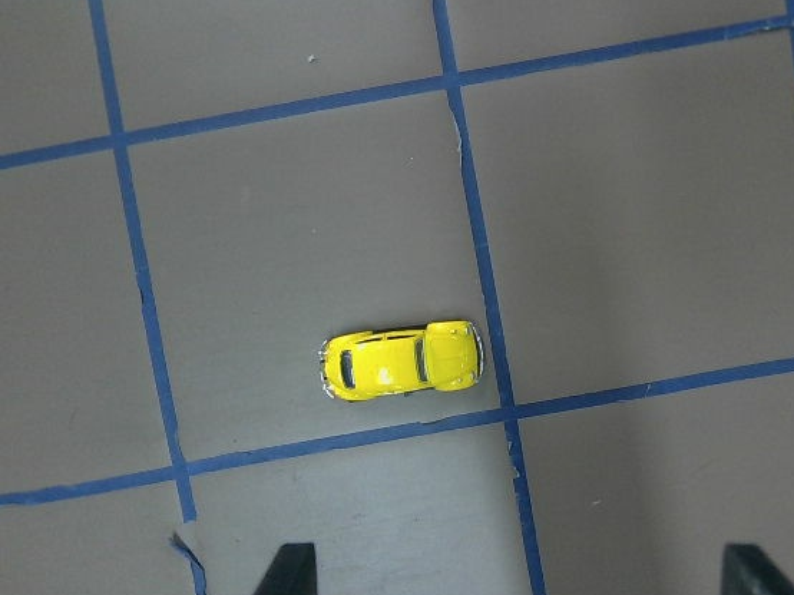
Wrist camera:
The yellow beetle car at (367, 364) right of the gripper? No.
